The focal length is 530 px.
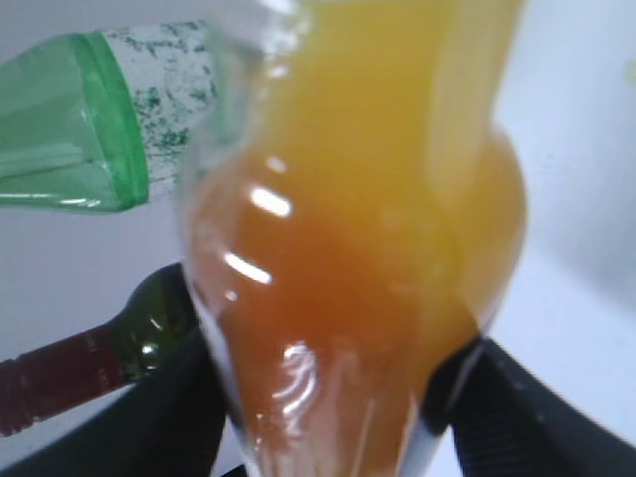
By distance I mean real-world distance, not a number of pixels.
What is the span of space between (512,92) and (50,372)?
22.3cm

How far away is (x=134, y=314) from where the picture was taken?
0.787 feet

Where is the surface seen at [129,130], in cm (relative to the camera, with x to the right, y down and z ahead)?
(-5.7, -3.3, 16.1)

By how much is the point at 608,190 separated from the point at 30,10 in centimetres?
30.5

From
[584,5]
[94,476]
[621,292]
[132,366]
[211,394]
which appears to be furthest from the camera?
[132,366]

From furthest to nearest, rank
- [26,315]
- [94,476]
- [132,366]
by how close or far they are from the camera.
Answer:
[26,315] → [132,366] → [94,476]

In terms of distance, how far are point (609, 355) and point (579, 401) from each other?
0.033 meters

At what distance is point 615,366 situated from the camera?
0.723ft

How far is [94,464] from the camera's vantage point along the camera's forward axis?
0.230ft

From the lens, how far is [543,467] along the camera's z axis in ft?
0.236

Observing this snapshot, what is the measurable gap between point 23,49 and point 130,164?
195 millimetres

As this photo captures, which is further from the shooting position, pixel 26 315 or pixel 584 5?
pixel 26 315

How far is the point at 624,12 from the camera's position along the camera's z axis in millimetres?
175

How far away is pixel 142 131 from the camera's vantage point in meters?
0.162

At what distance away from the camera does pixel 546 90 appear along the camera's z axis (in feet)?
0.683

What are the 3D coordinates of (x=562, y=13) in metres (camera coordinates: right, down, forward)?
(0.090, -0.082, 0.193)

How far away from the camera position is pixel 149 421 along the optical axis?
0.266 feet

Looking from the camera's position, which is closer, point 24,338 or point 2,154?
point 2,154

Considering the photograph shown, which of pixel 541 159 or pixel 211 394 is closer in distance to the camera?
pixel 211 394

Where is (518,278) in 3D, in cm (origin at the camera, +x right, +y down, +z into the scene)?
(9.4, 1.9, 25.1)

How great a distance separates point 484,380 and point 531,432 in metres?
0.018

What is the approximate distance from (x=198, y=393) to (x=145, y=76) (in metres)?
0.104

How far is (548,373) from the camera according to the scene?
253 mm
